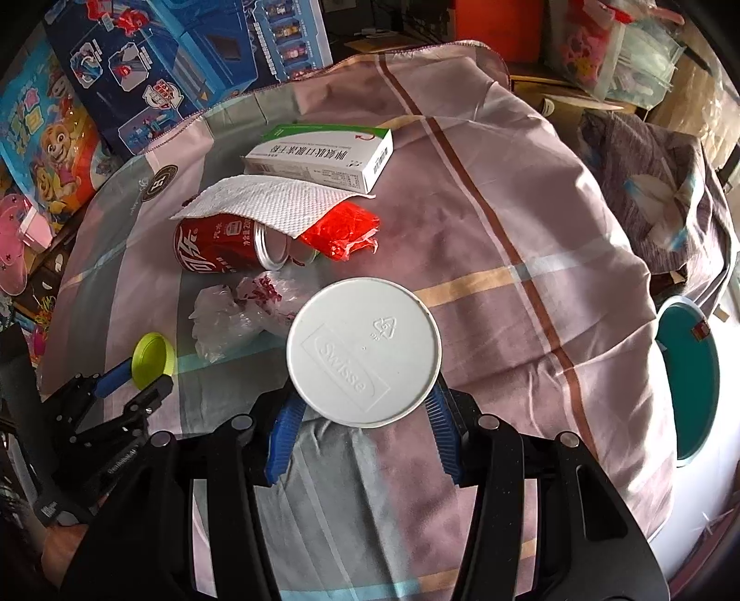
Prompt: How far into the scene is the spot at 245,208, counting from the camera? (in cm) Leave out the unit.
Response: 16.1

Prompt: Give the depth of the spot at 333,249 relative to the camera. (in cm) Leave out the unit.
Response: 17.4

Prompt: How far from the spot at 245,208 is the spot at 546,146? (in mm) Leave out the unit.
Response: 277

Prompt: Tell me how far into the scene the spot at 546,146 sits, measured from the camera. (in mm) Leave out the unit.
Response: 211

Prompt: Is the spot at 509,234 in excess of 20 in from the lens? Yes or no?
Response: no

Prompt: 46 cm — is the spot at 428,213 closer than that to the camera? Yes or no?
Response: yes

